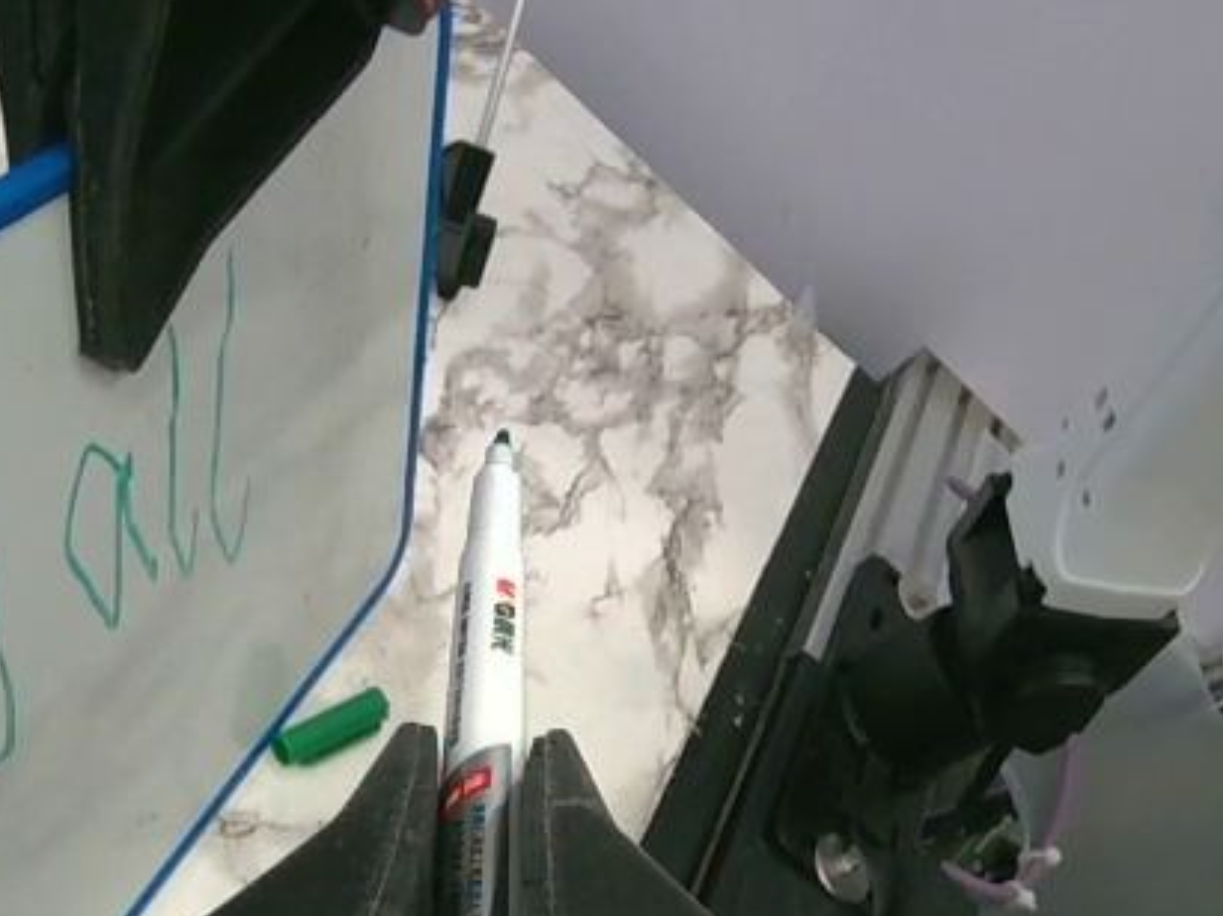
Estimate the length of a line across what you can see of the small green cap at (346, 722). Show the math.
True size ≈ 4.2 cm
Endpoints: (275, 757), (388, 703)
Size in the image = √((388 − 275)² + (757 − 703)²) = 125 px
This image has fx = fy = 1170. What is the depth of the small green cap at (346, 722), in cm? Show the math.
Depth = focal length × true size / size in the image = 1170 × 4.2 / 125 = 39.3 cm
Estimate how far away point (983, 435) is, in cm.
74.8
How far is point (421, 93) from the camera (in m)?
0.30
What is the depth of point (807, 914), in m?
0.47
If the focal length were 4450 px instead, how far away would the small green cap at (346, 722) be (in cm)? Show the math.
Depth = focal length × true size / size in the image = 4450 × 4.2 / 125 = 149.5 cm
